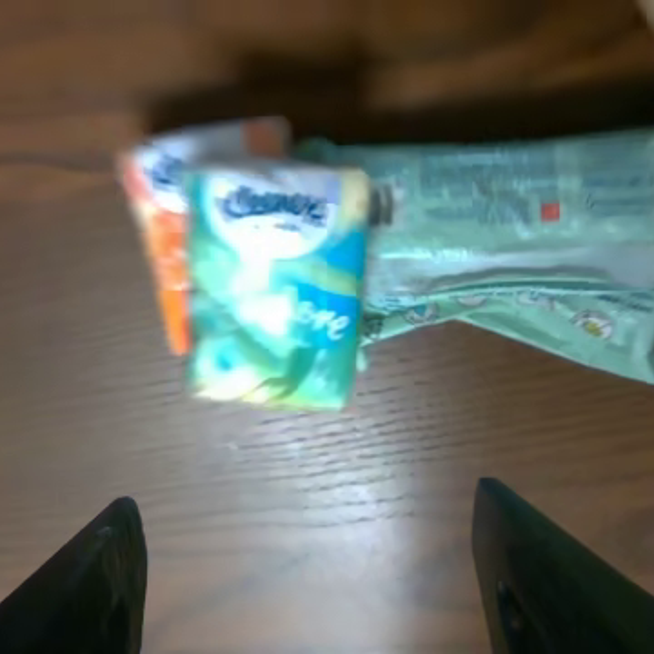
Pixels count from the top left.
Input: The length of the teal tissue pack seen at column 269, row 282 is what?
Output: approximately 0.073 m
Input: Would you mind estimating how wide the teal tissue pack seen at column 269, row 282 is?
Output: approximately 0.050 m
